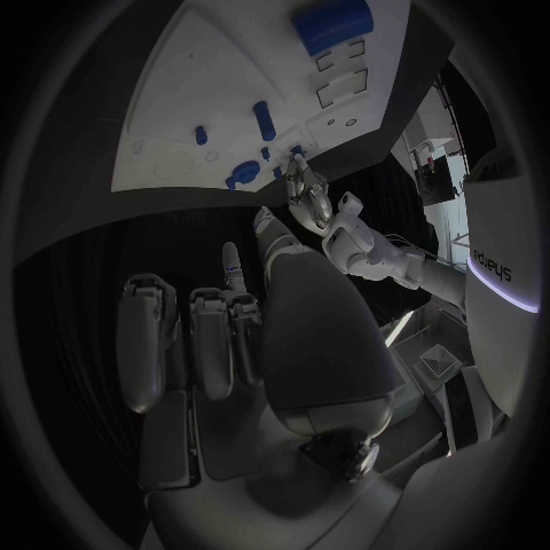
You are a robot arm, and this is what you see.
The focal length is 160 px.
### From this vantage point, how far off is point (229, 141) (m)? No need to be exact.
Looks like 0.20 metres.

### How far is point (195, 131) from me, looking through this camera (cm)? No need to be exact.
Somewhere near 14 centimetres.

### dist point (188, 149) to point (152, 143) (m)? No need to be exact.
Around 0.06 metres.

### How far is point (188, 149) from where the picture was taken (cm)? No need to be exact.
Roughly 17 centimetres.

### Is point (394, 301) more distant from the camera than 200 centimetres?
no

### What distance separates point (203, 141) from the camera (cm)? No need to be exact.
Point (203, 141) sits about 14 centimetres away.

